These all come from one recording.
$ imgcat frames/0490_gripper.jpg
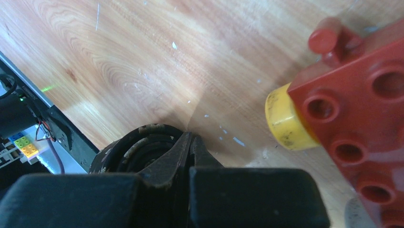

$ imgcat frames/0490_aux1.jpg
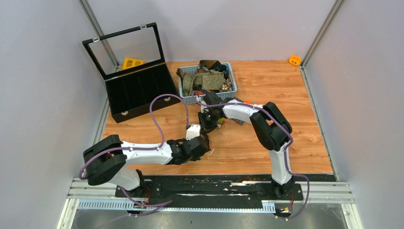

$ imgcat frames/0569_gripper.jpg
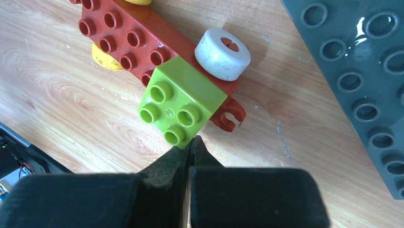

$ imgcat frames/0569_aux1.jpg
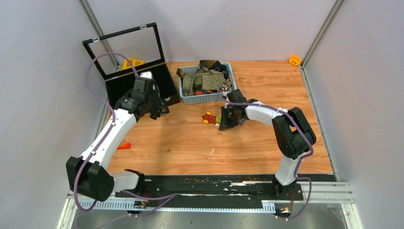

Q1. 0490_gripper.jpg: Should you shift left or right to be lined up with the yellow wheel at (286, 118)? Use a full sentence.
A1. To bring the tool in line with the yellow wheel at (286, 118), nudge it right.

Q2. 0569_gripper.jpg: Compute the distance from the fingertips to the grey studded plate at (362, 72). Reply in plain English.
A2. Distance from the fingertips to the grey studded plate at (362, 72): 104mm.

